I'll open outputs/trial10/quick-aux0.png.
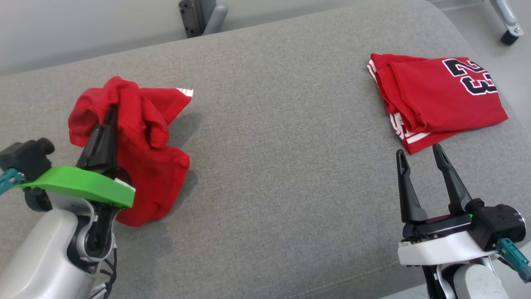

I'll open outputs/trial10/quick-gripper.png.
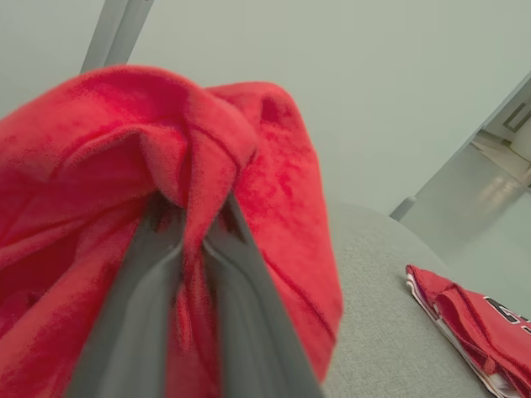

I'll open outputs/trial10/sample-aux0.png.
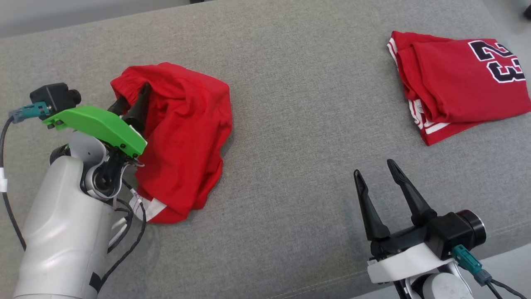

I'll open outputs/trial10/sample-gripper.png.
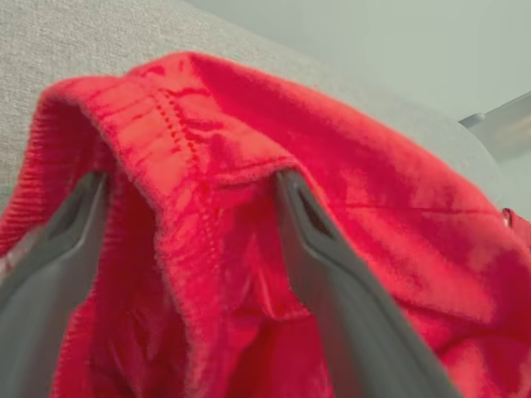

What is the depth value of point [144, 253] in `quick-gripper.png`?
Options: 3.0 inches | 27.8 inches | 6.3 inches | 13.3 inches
3.0 inches
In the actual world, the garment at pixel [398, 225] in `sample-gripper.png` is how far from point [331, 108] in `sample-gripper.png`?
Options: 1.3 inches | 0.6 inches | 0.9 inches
1.3 inches
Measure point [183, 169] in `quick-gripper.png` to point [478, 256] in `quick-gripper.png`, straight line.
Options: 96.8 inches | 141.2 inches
96.8 inches
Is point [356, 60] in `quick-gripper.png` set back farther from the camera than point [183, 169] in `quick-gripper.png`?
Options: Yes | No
Yes
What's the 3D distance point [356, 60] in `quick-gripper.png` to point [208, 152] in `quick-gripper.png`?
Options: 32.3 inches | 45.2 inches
32.3 inches
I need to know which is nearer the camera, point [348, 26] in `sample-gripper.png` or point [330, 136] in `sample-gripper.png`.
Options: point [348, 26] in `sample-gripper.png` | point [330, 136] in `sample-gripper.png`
point [330, 136] in `sample-gripper.png`
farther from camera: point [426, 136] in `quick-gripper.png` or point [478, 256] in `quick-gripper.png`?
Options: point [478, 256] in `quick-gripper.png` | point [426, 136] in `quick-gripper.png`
point [478, 256] in `quick-gripper.png`
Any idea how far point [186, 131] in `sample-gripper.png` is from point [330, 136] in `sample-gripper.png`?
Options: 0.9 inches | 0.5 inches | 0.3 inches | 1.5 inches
1.5 inches
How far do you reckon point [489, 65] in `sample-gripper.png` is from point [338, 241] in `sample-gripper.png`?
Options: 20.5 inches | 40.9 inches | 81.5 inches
40.9 inches
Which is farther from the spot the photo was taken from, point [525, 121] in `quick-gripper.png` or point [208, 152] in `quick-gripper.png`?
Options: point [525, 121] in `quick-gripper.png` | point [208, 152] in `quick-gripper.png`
point [525, 121] in `quick-gripper.png`
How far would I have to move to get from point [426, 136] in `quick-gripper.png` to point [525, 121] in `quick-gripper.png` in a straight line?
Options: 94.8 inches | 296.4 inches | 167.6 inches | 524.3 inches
167.6 inches
